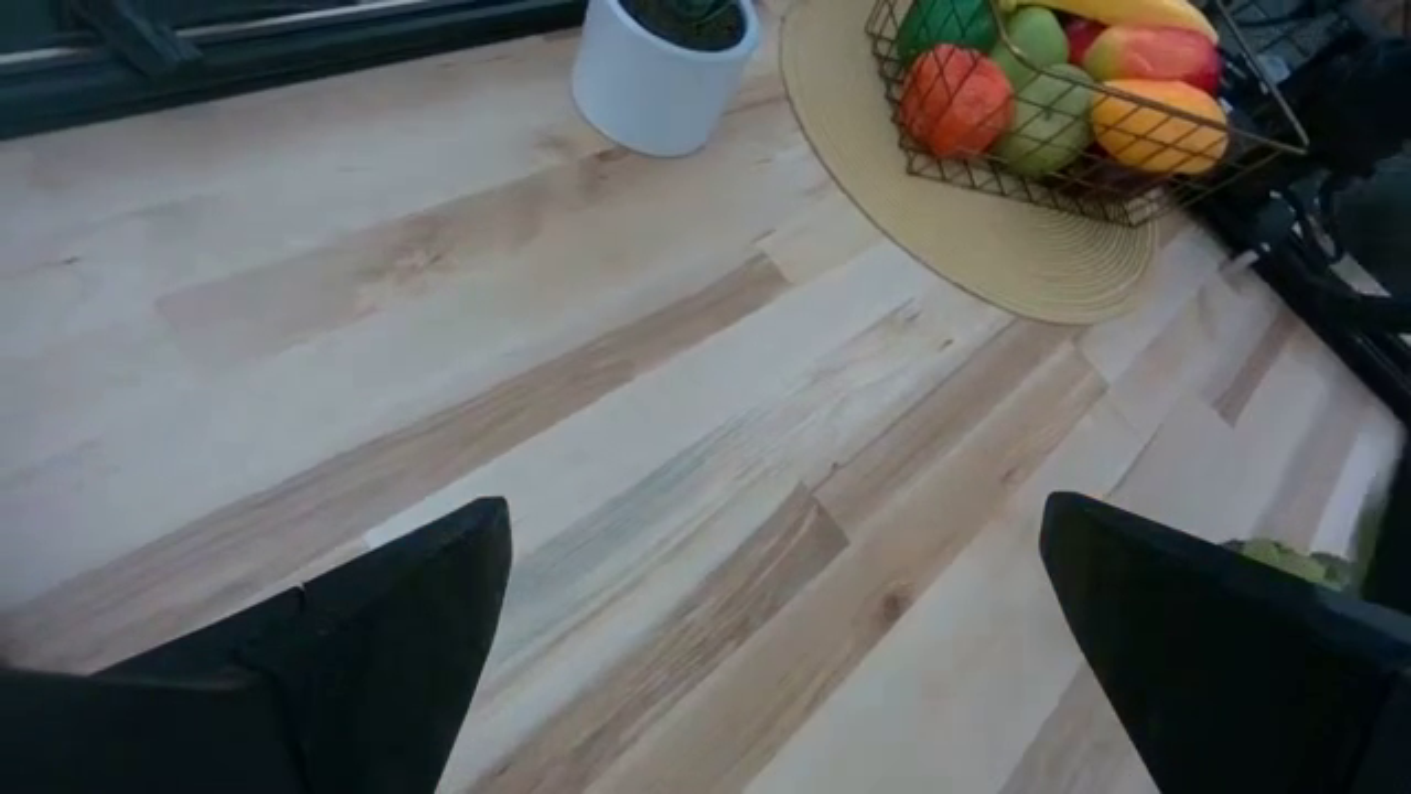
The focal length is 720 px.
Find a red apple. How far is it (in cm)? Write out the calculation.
Position in the image: (1134, 54)
Opposite edges: (1091, 48), (1220, 64)
Size in the image = √((1220 − 1091)² + (64 − 48)²) = 130 px
True size ≈ 8.9 cm
Depth = focal length × true size ÷ size in the image = 720 × 8.9 ÷ 130 = 49.3 cm
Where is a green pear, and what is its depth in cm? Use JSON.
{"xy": [1046, 140], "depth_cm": 52.9}
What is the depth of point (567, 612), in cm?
29.9
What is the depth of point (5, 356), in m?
0.264
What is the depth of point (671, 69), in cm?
38.3
